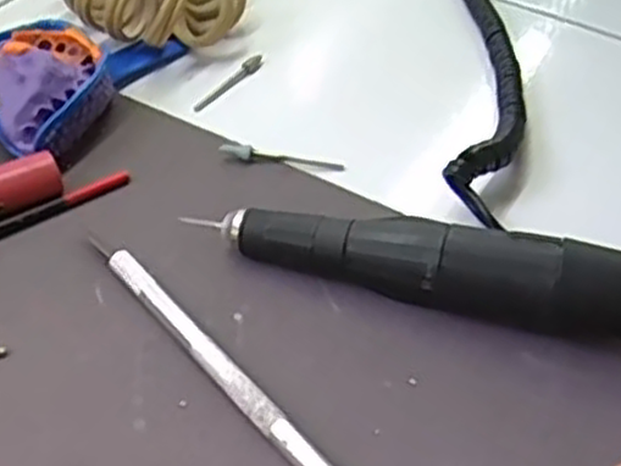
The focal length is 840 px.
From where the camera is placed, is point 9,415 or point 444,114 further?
point 444,114

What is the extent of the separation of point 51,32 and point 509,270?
0.730 feet

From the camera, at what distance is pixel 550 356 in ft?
0.89

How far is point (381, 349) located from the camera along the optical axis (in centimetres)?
27.2

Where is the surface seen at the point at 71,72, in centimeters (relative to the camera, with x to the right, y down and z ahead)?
(-9.7, -6.6, 34.4)

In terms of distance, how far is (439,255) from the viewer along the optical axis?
0.871 feet

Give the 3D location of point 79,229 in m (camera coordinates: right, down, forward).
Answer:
(-0.083, -0.001, 0.306)

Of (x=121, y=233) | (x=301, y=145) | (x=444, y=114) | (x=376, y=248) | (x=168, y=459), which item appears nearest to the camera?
(x=168, y=459)

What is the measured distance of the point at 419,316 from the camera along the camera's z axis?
28.2cm

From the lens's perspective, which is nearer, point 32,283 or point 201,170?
point 32,283

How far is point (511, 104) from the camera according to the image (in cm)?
34.7

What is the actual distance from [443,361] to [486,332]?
0.02 meters

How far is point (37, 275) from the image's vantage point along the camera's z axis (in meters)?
0.29

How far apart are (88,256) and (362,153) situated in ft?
1.00

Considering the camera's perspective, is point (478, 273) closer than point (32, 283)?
Yes

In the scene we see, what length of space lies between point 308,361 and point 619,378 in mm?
100

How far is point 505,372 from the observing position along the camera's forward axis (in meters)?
0.27

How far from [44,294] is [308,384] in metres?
0.10

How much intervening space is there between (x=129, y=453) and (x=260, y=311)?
0.06 meters

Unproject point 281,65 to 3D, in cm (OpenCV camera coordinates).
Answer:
(-1.9, -11.0, 54.7)

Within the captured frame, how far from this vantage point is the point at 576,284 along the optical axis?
25.8 centimetres

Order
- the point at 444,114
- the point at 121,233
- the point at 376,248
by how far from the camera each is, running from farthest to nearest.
the point at 444,114 > the point at 121,233 > the point at 376,248

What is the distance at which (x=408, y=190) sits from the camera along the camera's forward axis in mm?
581
